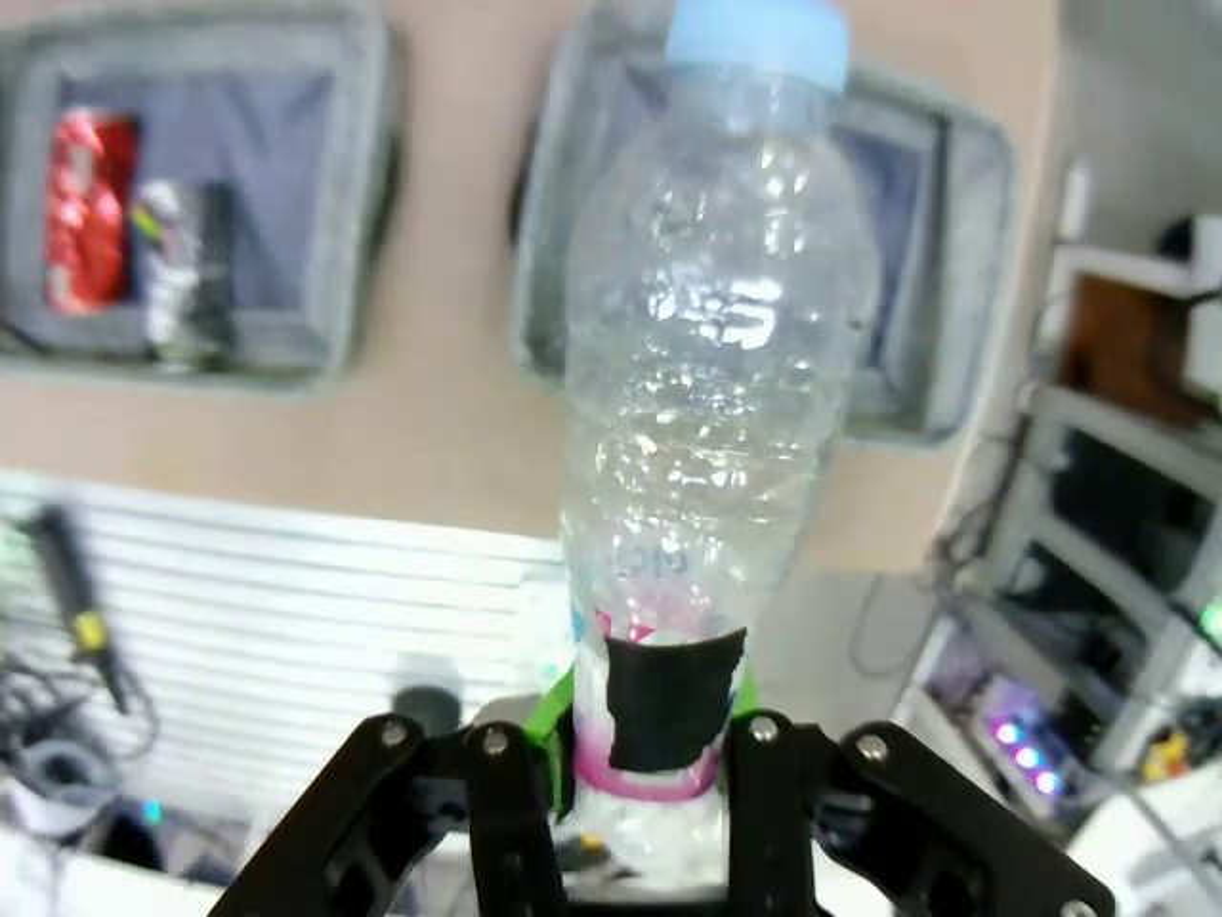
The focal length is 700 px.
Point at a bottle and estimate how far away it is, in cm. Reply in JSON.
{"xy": [722, 256], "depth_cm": 8.2}
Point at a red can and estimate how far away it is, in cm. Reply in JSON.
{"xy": [96, 144], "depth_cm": 30.0}
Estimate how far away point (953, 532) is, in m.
1.624
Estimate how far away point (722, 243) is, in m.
0.082
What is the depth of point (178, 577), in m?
0.605
